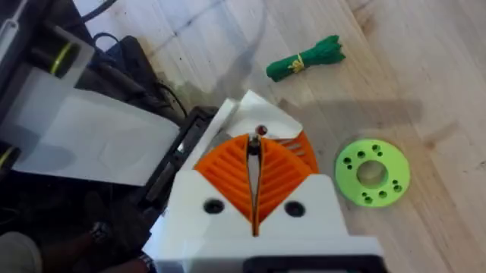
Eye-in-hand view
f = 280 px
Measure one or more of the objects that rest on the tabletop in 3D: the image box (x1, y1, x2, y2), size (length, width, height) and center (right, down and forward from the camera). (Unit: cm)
green cloth bundle: [267, 35, 346, 82]; [9.9, 3.3, 2.7]; [8.2, -9.9, 36.9] cm
lime green ring: [335, 139, 410, 207]; [9.0, 8.8, 2.0]; [17.0, 4.8, 37.0] cm

